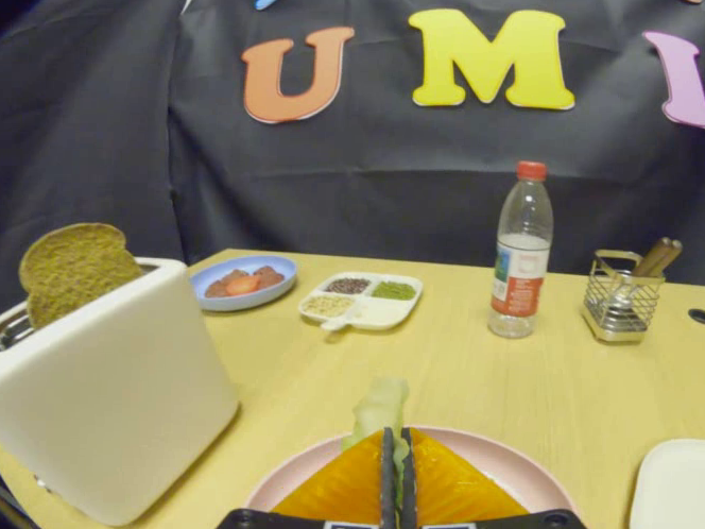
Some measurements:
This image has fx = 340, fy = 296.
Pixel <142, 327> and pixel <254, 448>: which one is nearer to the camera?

pixel <142, 327>

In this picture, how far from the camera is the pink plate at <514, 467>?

17.5 centimeters

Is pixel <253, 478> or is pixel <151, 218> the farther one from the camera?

pixel <151, 218>

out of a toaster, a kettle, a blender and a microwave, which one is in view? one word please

toaster

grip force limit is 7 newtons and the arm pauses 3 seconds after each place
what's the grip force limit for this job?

the grip force limit is 7 newtons.

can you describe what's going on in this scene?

a gripper is reaching over a light wooden table and seems to be holding something pale green above a plate. around it there's a toaster with bread sticking out, a plastic bottle, a dish with sections, a plate of food and a small wire basket. a dark cloth with big colourful letters hangs behind the table.

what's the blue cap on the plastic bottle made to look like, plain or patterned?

the cap is red, not blue, and looks plain

